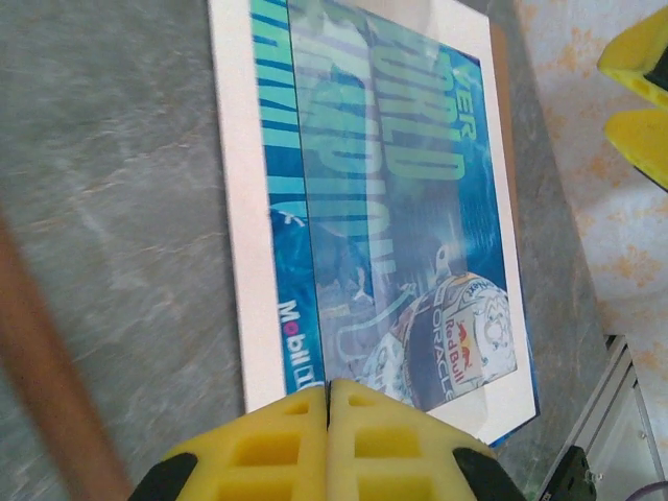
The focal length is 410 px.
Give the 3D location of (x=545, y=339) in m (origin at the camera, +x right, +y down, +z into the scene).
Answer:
(0.232, 0.095, 0.437)

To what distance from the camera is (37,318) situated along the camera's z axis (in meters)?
0.157

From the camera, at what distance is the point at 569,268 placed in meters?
0.493

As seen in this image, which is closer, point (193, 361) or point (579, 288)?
point (193, 361)

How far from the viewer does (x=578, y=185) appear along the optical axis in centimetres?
55.1

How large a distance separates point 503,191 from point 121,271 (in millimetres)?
355

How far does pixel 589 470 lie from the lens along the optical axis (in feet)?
1.491

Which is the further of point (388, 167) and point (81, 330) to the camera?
point (388, 167)

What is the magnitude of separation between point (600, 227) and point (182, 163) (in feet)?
1.830

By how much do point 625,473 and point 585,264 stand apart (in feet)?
0.907

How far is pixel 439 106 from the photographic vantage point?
0.355 metres

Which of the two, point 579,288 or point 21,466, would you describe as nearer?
point 21,466

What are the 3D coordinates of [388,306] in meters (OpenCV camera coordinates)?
(0.043, 0.039, 0.292)

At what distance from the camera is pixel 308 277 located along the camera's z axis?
0.828 ft

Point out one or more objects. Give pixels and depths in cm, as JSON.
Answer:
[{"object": "mat", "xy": [242, 209], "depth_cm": 22.9}]

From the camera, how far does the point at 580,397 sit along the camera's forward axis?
0.477m

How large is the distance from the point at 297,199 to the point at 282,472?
8.07 inches

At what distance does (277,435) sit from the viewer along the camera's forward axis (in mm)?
72
